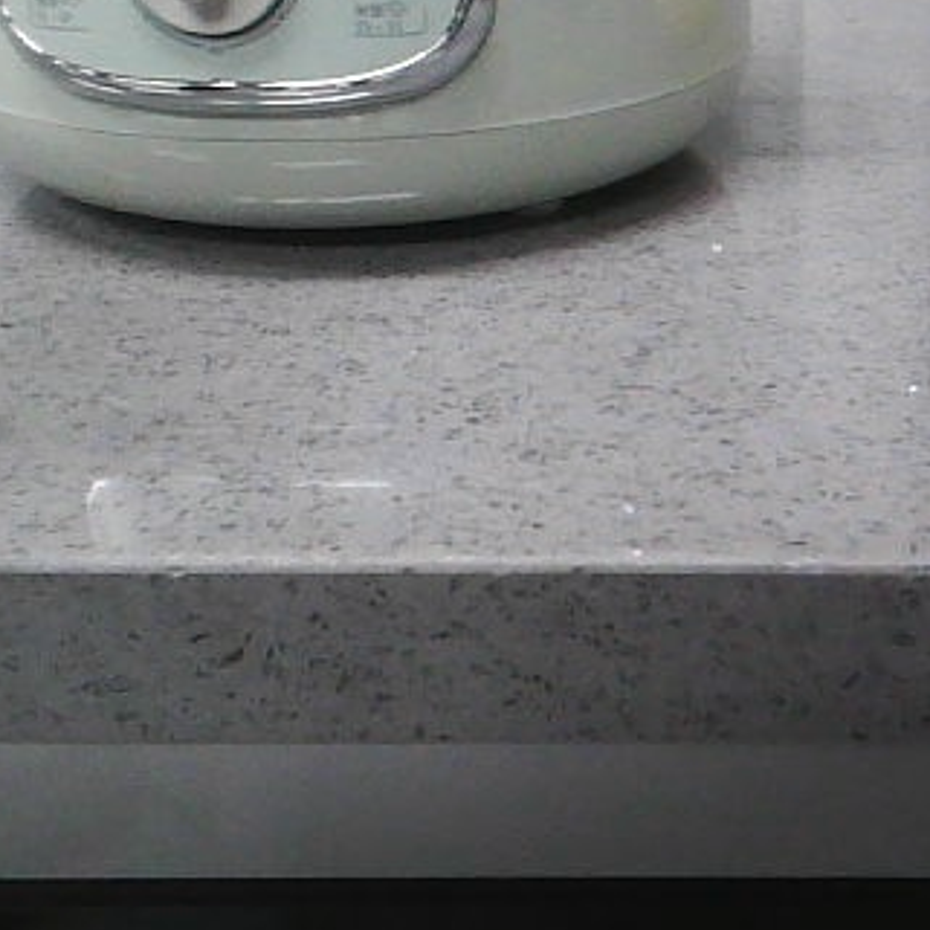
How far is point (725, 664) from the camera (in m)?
0.258
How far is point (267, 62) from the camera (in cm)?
33.4
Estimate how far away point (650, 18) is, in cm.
38.0
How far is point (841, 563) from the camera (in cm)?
25.0
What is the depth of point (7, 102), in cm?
37.2
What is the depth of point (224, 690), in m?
0.261
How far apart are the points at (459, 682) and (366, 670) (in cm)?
1.7
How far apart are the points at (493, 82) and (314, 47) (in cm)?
4.6
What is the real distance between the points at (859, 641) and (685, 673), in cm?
3.2
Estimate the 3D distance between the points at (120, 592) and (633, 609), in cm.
9.1
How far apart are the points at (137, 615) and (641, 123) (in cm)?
19.4
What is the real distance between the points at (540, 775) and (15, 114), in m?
0.221
